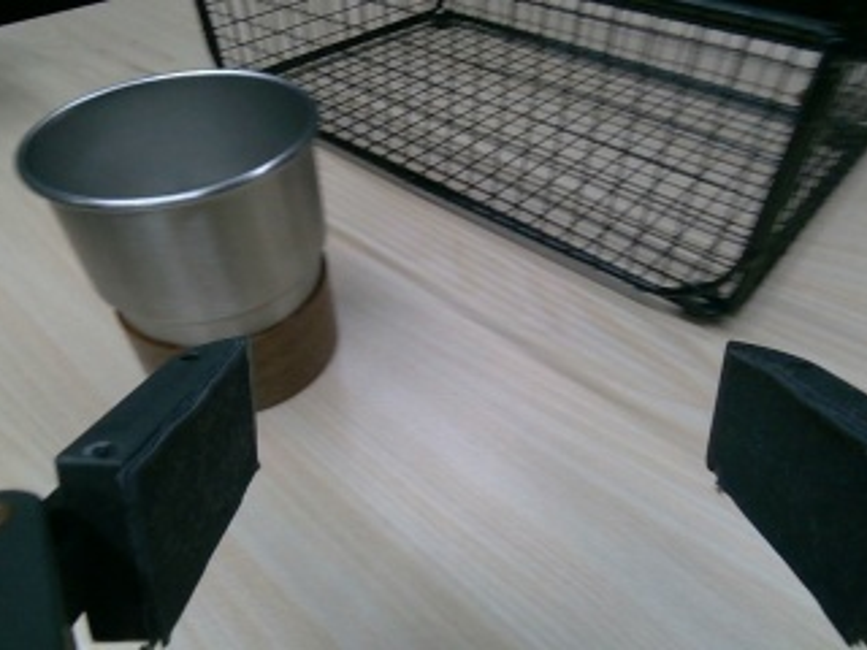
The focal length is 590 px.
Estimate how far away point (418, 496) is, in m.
0.170
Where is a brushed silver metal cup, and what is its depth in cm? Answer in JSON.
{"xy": [169, 163], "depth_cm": 19.8}
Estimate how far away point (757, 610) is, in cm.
14.6
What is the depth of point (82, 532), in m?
0.061
